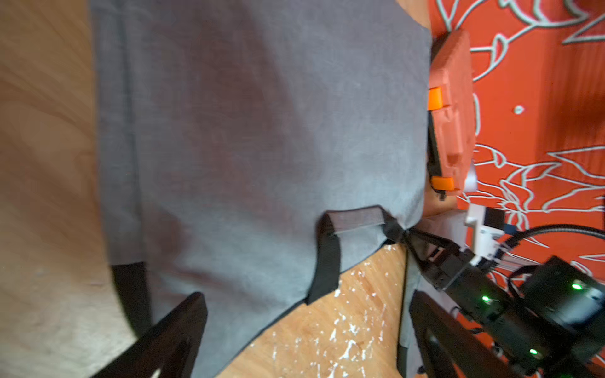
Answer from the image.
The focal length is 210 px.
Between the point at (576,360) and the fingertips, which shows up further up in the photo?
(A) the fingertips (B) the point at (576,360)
(A)
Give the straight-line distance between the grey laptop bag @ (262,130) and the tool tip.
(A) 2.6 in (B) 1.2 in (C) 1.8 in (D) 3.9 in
(D)
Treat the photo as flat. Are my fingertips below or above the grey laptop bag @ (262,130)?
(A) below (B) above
(A)
